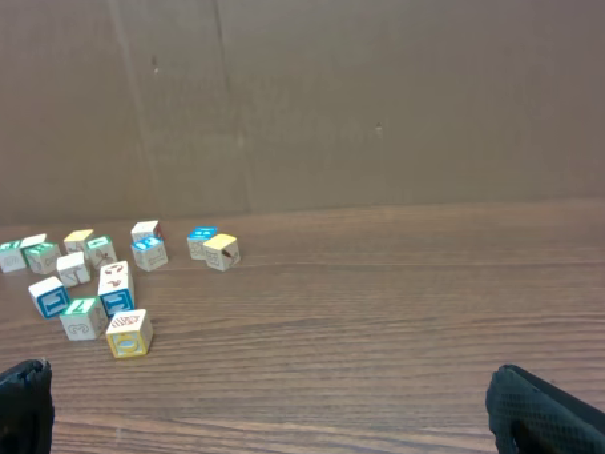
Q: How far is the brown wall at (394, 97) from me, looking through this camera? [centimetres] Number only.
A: 55.9
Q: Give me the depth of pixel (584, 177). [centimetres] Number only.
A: 57.5
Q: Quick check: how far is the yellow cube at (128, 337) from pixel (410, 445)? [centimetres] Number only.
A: 24.5
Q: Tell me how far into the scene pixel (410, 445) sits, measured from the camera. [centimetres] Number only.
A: 28.1
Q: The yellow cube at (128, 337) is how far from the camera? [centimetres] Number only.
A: 37.2
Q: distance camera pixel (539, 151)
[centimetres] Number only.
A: 56.7
